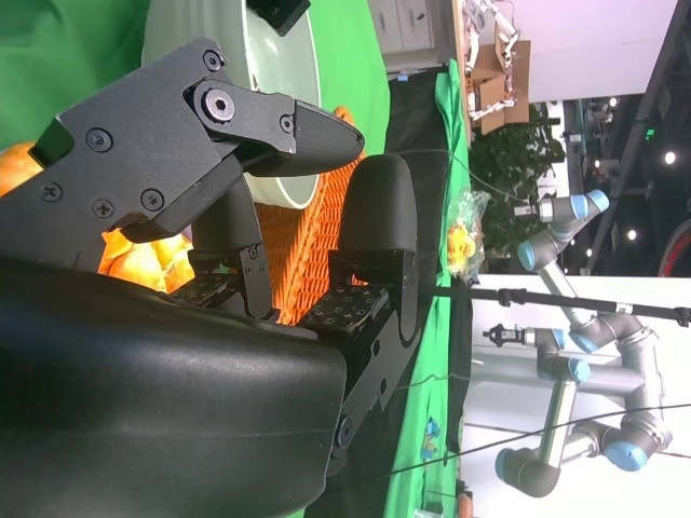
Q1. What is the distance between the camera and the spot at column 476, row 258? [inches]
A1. 48.6 in

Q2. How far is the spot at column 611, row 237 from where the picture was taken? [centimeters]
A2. 527.0 cm

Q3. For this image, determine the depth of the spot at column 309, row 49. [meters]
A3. 0.374 m

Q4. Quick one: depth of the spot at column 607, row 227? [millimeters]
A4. 5261 mm

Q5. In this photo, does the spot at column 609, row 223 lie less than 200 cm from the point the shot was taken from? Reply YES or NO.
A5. NO

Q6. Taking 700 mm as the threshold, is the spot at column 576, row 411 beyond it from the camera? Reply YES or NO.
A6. YES

